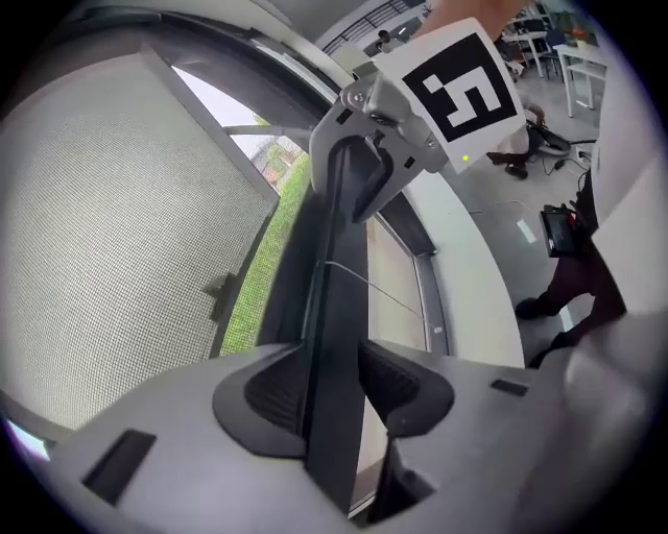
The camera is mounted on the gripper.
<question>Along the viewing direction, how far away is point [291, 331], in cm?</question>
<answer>Roughly 10 centimetres.</answer>
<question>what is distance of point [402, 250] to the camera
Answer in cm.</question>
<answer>Around 75 centimetres.</answer>
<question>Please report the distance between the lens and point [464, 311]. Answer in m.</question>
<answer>Roughly 0.55 metres from the viewpoint.</answer>
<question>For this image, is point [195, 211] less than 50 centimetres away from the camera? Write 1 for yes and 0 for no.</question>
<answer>1</answer>
